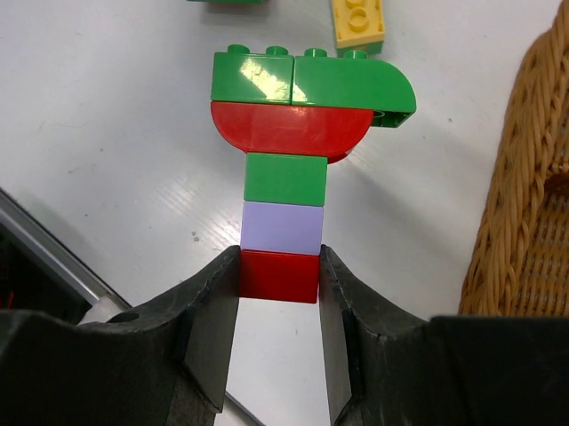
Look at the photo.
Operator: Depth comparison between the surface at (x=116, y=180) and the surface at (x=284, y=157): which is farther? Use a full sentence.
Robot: Comparing the surface at (x=284, y=157) and the surface at (x=116, y=180), the more distant object is the surface at (x=116, y=180).
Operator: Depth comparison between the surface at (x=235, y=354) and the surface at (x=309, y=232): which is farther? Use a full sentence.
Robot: Comparing the surface at (x=309, y=232) and the surface at (x=235, y=354), the more distant object is the surface at (x=235, y=354).
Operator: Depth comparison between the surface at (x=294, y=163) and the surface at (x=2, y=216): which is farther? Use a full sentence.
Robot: Comparing the surface at (x=2, y=216) and the surface at (x=294, y=163), the more distant object is the surface at (x=2, y=216).
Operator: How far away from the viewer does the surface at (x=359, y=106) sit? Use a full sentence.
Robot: Seen from the camera, the surface at (x=359, y=106) lies at a depth of 13.1 centimetres.
